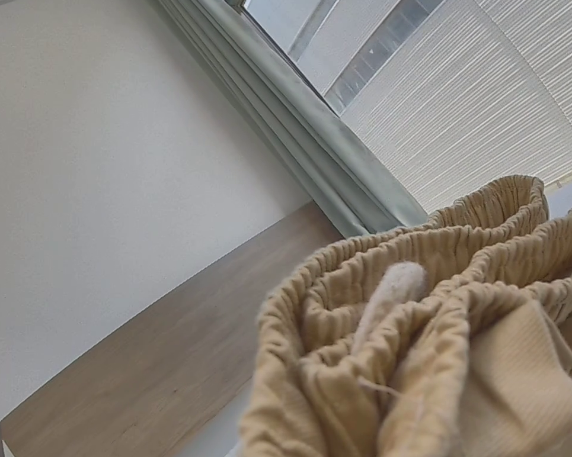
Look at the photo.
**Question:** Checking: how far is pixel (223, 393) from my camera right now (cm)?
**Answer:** Approx. 89.2cm.

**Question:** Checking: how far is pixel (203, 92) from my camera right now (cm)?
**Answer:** Approx. 151.0cm.

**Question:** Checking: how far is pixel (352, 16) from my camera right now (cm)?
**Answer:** Approx. 109.3cm.

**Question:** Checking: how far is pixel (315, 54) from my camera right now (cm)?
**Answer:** Approx. 128.7cm.

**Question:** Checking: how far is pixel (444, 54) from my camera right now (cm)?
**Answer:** Approx. 91.3cm.

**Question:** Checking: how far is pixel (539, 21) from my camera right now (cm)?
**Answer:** Approx. 64.5cm.

